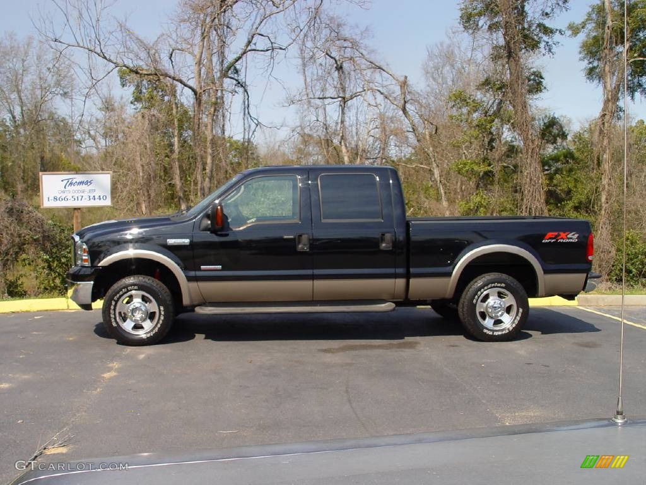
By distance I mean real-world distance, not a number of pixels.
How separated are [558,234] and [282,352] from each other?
3553 millimetres

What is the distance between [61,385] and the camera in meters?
5.69

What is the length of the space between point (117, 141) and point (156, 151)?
0.97 metres

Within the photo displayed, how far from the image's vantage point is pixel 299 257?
7.02 meters

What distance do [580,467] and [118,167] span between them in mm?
13298

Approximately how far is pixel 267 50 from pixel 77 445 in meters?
12.9

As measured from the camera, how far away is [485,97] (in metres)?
19.4

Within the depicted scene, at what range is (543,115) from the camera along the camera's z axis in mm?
21078

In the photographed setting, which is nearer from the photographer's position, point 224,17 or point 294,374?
point 294,374

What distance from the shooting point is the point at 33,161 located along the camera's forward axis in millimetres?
34469

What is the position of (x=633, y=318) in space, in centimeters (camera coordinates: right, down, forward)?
(454, 111, 885)

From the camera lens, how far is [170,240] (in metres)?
6.94

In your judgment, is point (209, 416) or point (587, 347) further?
point (587, 347)

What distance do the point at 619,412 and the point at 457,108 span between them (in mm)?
16310

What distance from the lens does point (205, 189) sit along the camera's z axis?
596 inches

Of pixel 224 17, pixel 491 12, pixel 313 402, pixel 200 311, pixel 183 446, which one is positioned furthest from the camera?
pixel 491 12

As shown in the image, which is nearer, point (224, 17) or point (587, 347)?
point (587, 347)

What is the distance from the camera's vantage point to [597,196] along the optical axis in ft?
65.1

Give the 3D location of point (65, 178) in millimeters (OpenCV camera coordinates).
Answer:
(-4647, -1155, 10914)

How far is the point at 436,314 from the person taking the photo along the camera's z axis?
9203 millimetres

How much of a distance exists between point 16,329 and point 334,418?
5.18 m

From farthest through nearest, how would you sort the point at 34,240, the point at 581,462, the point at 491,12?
the point at 491,12 > the point at 34,240 > the point at 581,462

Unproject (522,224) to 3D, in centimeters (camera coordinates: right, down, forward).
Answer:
(238, -22, 725)
